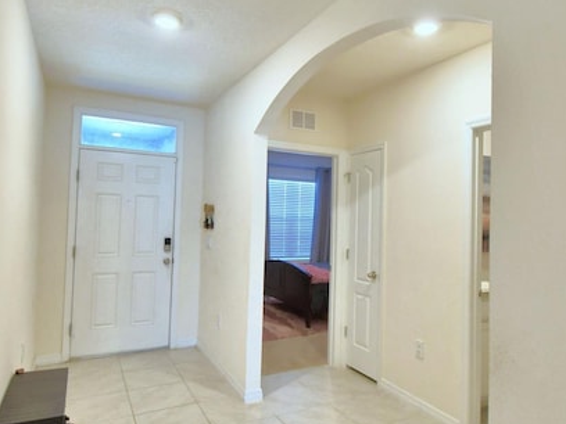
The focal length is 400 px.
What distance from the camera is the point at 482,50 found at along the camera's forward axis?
248 centimetres

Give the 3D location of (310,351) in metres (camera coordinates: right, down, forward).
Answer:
(0.30, 1.45, 4.20)

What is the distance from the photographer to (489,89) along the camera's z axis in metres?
2.40

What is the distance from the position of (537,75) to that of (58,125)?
3916 millimetres

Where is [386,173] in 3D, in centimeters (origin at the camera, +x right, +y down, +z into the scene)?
(87, -32, 327)

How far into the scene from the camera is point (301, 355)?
13.4 feet

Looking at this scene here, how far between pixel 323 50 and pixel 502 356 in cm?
168

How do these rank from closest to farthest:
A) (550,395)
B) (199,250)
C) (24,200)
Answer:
(550,395) → (24,200) → (199,250)

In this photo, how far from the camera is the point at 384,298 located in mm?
3261

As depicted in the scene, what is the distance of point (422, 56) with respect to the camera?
2.70 meters

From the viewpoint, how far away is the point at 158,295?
13.7ft

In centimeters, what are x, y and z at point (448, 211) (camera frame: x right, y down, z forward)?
(114, -1, 266)

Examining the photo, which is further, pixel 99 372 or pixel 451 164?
pixel 99 372

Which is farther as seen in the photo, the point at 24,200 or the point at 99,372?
the point at 99,372

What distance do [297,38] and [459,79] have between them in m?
1.13

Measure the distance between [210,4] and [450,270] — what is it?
2.20 meters

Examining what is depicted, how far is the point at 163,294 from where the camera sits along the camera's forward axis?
13.7 feet

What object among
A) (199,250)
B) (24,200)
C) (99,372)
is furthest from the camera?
(199,250)

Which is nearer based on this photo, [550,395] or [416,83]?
[550,395]

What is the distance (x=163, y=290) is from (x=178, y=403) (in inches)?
56.9

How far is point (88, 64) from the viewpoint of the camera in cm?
315

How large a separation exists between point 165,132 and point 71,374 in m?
2.38

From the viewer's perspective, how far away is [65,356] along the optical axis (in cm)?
384
